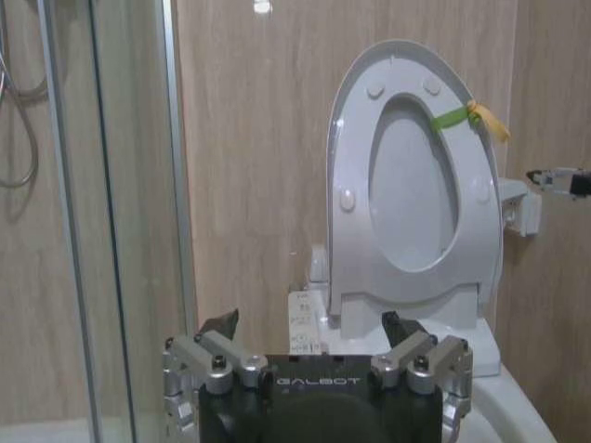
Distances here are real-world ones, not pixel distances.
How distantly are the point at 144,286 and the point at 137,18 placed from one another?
1.620 feet

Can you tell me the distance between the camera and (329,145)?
668 millimetres

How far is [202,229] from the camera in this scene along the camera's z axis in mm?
961

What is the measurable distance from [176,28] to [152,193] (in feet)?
1.215

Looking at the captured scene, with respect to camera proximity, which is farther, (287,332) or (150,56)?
(287,332)

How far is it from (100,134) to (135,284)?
0.843ft

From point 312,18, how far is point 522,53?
645mm

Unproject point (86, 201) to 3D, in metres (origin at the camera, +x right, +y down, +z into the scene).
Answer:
(-0.395, -0.027, 0.574)

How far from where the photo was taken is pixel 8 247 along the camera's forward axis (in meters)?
0.910

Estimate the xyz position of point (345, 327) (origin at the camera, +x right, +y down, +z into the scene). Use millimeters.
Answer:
(111, 179, 671)

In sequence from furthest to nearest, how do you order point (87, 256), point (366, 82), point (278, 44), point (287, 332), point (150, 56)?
point (287, 332), point (278, 44), point (150, 56), point (366, 82), point (87, 256)

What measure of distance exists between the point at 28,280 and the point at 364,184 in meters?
1.016

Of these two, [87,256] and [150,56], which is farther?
[150,56]

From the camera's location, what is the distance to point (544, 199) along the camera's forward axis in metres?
0.839

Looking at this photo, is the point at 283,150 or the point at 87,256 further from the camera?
the point at 283,150

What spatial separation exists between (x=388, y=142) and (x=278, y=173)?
1.223ft

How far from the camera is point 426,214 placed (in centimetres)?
69.9

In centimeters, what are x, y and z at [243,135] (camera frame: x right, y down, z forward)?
(-15.9, -19.7, 93.1)

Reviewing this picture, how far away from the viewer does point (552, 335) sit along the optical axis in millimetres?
842

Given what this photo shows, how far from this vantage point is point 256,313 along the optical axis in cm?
99.6

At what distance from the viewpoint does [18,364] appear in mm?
939

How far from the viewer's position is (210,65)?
904mm

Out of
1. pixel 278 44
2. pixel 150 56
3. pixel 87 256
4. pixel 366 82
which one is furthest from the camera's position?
pixel 278 44
